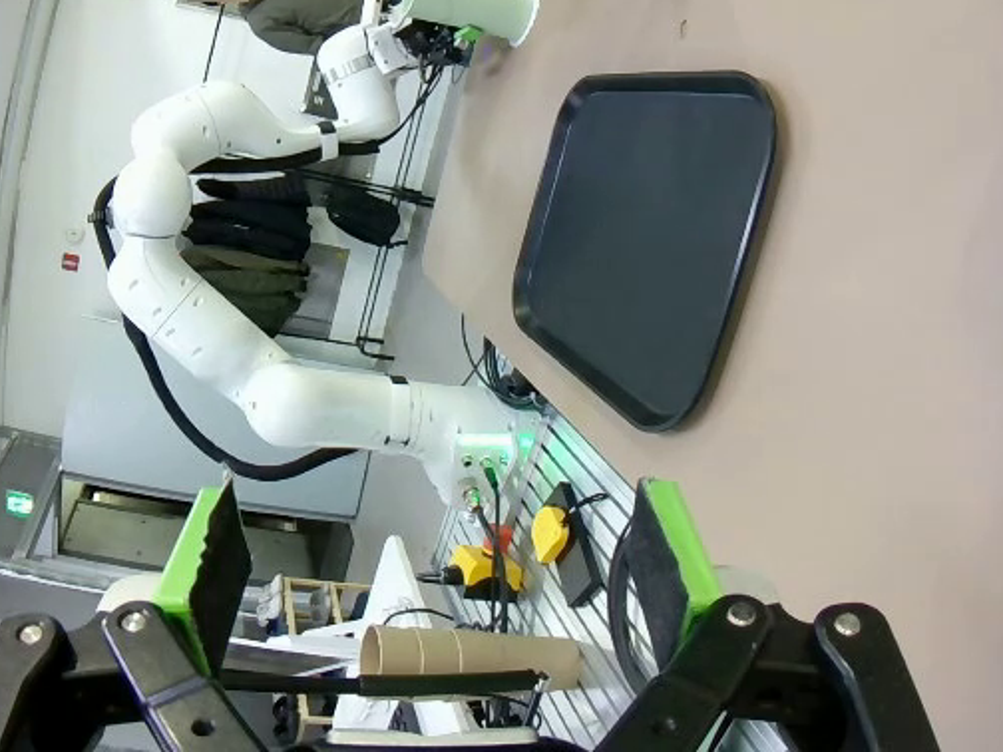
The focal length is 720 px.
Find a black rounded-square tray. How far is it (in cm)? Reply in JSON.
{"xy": [655, 245], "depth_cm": 54.3}
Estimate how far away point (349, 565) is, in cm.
456.5
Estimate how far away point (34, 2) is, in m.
3.543
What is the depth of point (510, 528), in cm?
97.9
